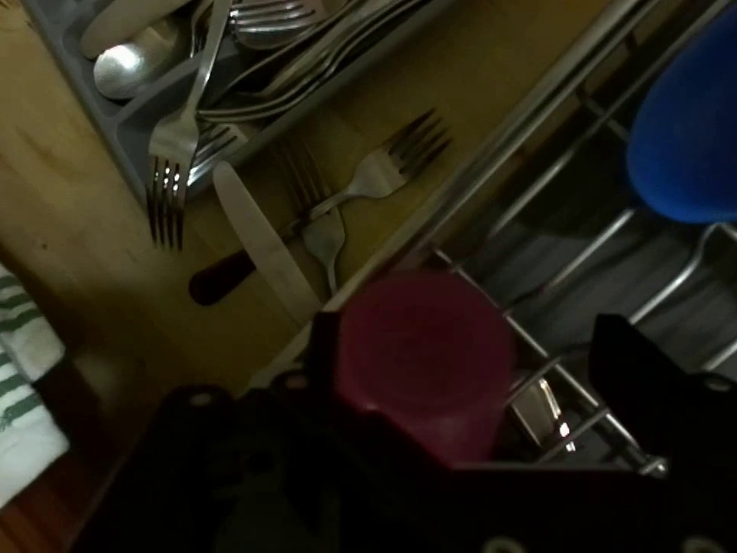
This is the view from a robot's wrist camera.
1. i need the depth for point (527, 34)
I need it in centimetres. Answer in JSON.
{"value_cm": 28.6}
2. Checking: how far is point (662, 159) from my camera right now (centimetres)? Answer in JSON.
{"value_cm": 19.5}
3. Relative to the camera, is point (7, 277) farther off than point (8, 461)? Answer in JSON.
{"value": true}
